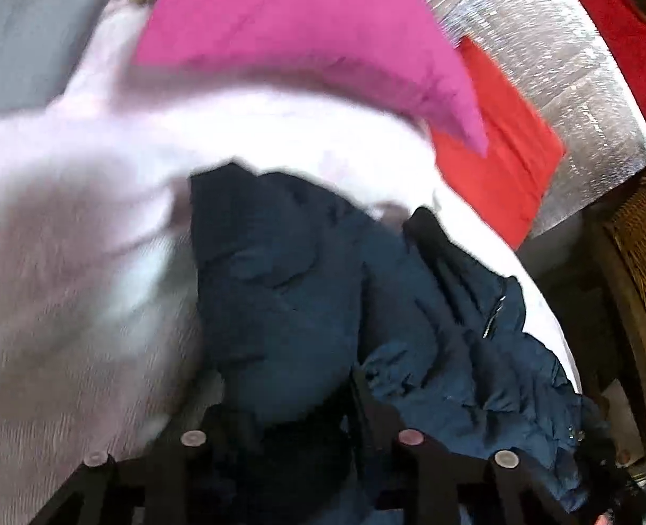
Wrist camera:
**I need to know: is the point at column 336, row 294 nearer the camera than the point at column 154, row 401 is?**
No.

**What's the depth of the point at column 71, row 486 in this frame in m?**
0.046 m.

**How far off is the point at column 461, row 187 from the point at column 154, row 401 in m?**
0.628 m.

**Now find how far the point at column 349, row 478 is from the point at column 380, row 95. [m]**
0.302 m.

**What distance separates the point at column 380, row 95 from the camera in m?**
0.280 m.

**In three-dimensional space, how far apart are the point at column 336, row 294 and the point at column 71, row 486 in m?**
0.128 m.

